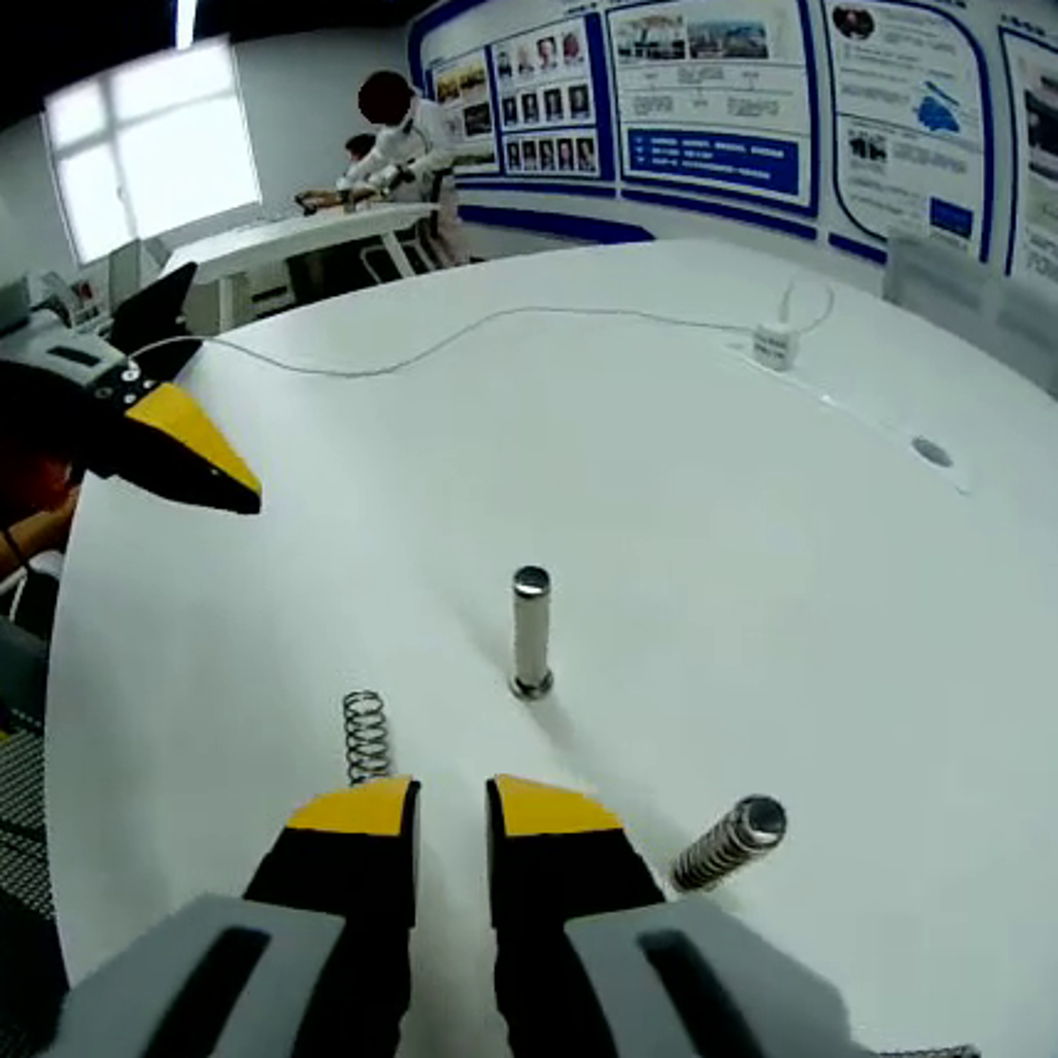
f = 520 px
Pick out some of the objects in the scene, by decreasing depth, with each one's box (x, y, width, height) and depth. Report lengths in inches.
1. blue white wall poster: [433, 49, 64, 127], 115.1 in
2. white desk: [163, 203, 275, 128], 64.9 in
3. white power adapter: [751, 279, 82, 94], 14.6 in
4. metal spring: [341, 690, 52, 96], 6.7 in
5. silver metal pin: [512, 566, 42, 134], 6.1 in
6. metal spring: [670, 796, 116, 96], 3.5 in

